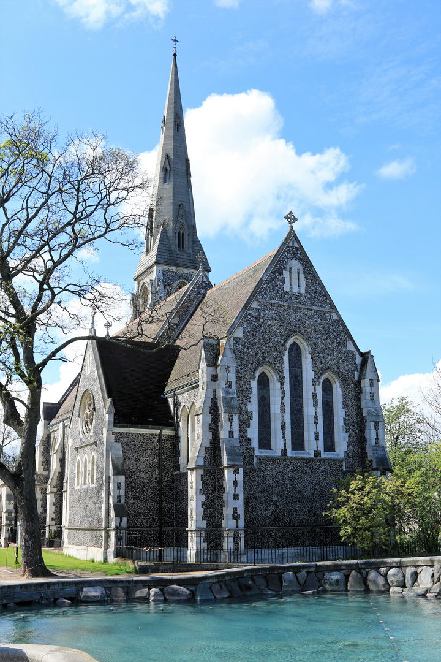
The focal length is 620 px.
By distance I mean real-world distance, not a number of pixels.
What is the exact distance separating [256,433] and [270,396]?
5.52 ft

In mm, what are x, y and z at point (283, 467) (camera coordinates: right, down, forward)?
(2220, 4793, 21688)

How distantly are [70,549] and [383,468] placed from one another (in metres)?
12.7

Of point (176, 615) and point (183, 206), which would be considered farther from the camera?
point (183, 206)

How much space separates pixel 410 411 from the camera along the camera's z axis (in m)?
35.1

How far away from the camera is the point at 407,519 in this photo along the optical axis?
69.9 feet

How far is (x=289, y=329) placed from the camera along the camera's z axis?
76.4 ft

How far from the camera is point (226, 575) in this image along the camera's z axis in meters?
15.2

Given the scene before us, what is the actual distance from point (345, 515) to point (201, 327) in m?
9.64

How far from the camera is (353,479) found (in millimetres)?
22062

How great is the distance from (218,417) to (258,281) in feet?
18.0

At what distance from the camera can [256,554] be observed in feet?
66.2

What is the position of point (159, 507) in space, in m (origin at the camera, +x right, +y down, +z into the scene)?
(-2.20, 6.35, 22.33)

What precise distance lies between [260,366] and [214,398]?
2.28m

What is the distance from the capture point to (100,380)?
79.2 ft

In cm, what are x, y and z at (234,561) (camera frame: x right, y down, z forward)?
(45, 721, 1942)

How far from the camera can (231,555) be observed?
63.9 ft

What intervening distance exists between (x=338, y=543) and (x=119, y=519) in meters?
7.84

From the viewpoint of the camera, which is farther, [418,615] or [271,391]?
[271,391]

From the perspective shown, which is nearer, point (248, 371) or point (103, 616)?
point (103, 616)

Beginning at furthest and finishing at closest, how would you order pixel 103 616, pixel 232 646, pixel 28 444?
pixel 28 444 > pixel 103 616 > pixel 232 646

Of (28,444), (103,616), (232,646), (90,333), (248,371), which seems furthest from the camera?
(90,333)

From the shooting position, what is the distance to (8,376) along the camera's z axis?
17516 millimetres
